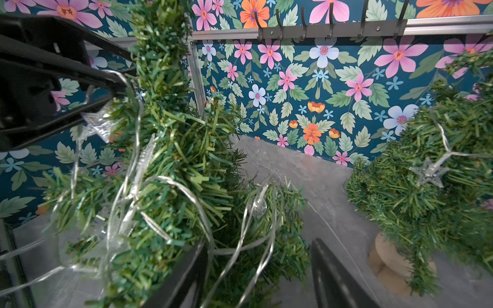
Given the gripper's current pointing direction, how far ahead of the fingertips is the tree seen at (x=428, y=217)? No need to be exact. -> Approximately 0.08 m.
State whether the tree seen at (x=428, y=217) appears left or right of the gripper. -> Right.
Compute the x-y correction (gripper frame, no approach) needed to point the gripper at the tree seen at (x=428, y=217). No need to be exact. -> 0.20 m right; 0.07 m down.
